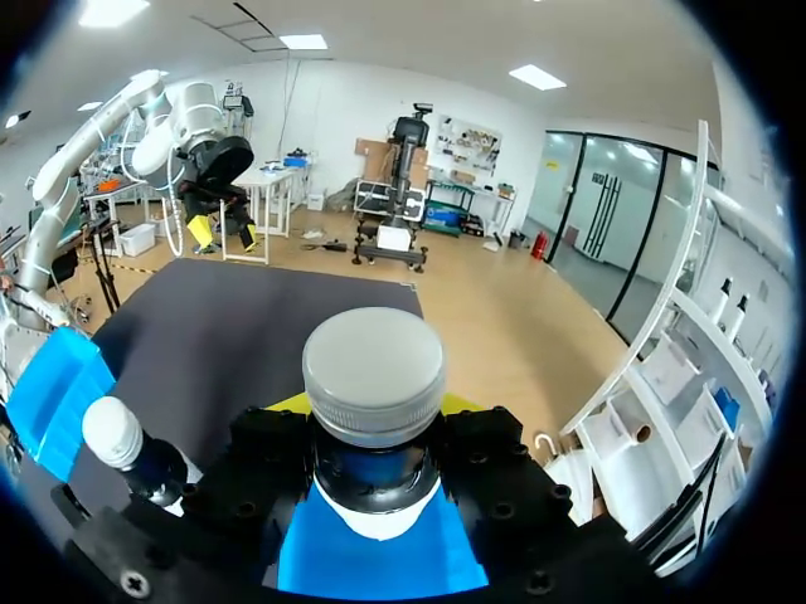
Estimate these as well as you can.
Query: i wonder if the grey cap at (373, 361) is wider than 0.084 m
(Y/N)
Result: N
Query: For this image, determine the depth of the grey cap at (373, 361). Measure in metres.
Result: Approx. 0.073 m
